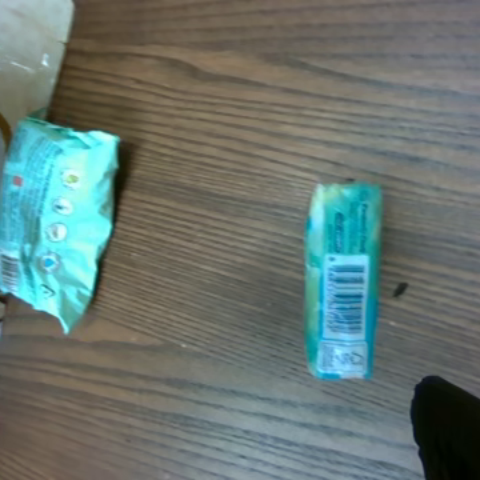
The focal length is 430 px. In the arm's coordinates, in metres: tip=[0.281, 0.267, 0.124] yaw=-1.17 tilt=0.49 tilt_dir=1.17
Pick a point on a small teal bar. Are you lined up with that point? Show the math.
Small teal bar: at (343, 279)
Where the gripper would land: (305, 287)
Error right in the image ≈ 0.021 m
Error up in the image ≈ 0.015 m
Image right, in the arm's axes = (cos(yaw), sin(yaw)) = (cos(-1.17), sin(-1.17)) = (0.390, -0.921)
Image up, in the arm's axes = (-sin(yaw), cos(yaw)) = (0.921, 0.390)
Move = error right * image right + error up * image up = 0.021 * (0.390, -0.921) + 0.015 * (0.921, 0.390) = (0.022, -0.013) m
New position = tip + move = (0.281, 0.267) + (0.022, -0.013) = (0.303, 0.254) m
Distance to move = sqrt(0.022^2 + (-0.013)^2) = 0.026 m
Lined up (within 0.02 m)? 0.026 >= 0.02, so no
